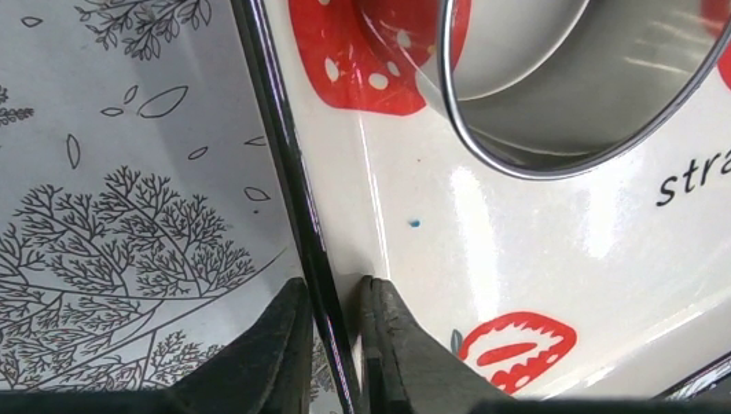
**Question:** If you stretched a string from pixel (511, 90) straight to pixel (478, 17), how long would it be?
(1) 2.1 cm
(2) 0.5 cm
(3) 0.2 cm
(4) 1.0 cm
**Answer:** 1

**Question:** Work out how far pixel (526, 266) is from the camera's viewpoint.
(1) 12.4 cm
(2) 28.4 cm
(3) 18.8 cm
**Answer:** 3

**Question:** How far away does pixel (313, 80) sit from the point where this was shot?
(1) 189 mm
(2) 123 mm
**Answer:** 2

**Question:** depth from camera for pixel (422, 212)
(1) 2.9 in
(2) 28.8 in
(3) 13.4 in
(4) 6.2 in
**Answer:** 4

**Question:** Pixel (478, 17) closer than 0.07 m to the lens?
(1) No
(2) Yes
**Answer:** 1

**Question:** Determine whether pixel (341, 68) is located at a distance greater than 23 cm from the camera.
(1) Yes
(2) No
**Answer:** 2

